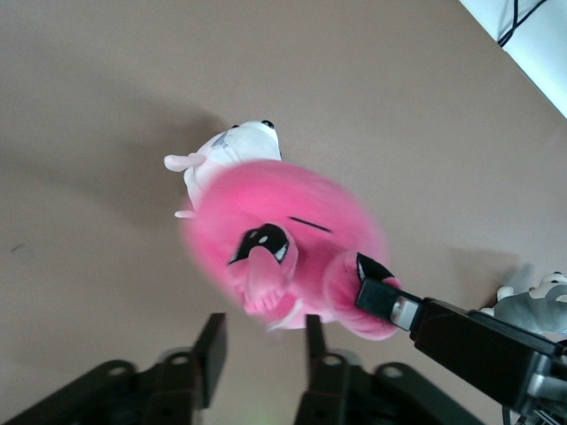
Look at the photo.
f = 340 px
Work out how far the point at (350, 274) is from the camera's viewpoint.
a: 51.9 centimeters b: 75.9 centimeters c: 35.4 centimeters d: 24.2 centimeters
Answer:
d: 24.2 centimeters
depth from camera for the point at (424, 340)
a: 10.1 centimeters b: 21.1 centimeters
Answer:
b: 21.1 centimeters
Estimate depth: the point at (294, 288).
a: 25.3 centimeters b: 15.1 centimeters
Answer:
a: 25.3 centimeters
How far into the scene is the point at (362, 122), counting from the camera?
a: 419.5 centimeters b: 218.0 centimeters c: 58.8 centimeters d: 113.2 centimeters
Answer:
c: 58.8 centimeters
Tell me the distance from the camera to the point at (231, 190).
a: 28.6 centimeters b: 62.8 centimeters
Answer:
a: 28.6 centimeters
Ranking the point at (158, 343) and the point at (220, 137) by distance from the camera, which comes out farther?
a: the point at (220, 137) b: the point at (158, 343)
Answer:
b: the point at (158, 343)
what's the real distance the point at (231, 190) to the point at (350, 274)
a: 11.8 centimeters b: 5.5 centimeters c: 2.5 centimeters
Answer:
a: 11.8 centimeters
